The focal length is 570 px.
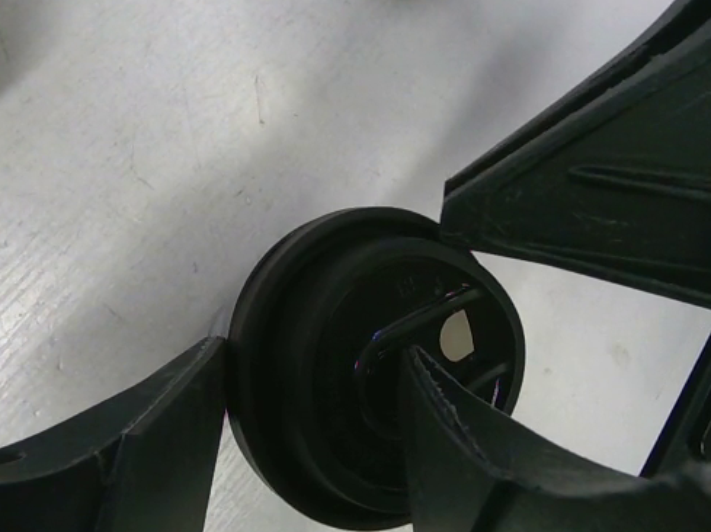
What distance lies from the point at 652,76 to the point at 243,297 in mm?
107

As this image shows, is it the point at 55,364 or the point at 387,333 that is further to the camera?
the point at 55,364

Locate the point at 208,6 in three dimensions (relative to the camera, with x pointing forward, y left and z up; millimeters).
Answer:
(245, 63, 111)

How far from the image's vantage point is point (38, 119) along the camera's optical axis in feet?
0.692

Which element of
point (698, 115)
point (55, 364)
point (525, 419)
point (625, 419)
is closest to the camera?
point (698, 115)

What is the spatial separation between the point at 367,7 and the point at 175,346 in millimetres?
183

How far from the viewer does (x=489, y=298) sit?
161 mm

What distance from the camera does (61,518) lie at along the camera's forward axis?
0.191ft

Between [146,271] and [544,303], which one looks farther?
[544,303]

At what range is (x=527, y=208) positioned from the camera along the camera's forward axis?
0.145m

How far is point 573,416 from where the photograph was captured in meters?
0.315

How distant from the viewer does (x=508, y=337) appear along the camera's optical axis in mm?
163

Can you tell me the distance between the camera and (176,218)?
231 mm

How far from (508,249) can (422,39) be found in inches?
7.03

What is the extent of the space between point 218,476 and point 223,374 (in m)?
0.109

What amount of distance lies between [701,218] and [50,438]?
140 mm

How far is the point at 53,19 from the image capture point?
0.710ft

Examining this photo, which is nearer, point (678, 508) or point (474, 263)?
point (678, 508)

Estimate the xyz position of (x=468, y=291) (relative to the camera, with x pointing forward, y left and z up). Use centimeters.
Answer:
(15.8, -3.1, -0.7)

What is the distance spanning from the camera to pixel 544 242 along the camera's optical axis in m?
0.147

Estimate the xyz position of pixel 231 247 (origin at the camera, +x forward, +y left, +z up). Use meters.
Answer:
(0.240, 0.052, 0.008)

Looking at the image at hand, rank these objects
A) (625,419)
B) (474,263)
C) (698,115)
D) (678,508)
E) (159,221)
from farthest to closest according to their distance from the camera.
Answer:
1. (625,419)
2. (159,221)
3. (474,263)
4. (698,115)
5. (678,508)

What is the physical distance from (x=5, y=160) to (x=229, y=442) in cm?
13.8
